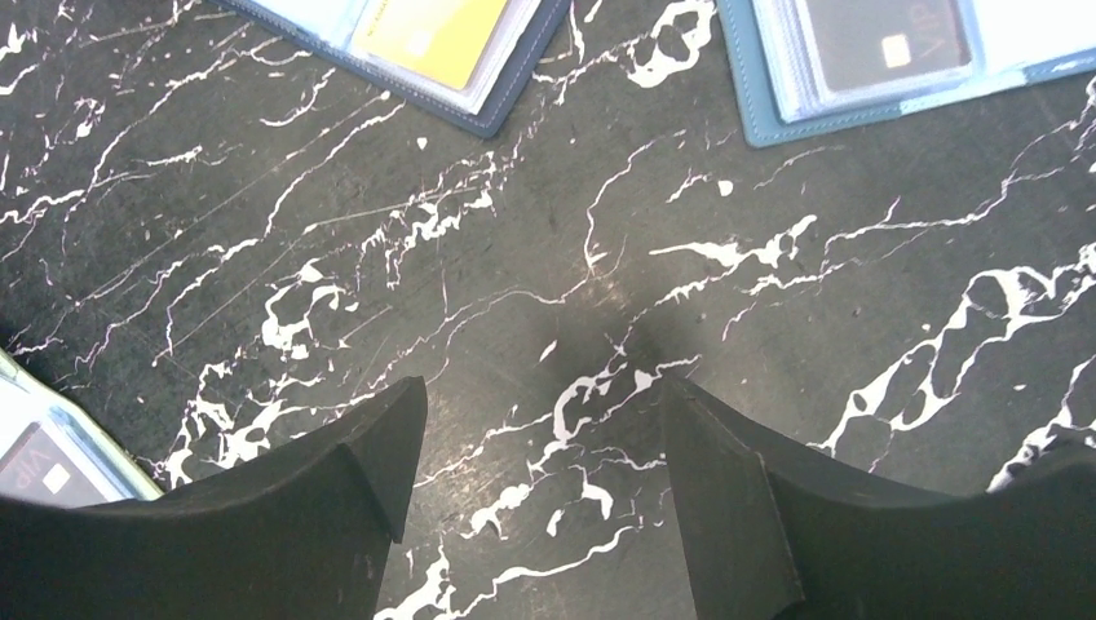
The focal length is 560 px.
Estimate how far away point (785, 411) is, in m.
0.22
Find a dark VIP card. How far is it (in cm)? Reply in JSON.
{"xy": [884, 39], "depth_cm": 20.1}
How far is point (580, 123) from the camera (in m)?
0.23
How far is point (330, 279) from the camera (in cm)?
23.9
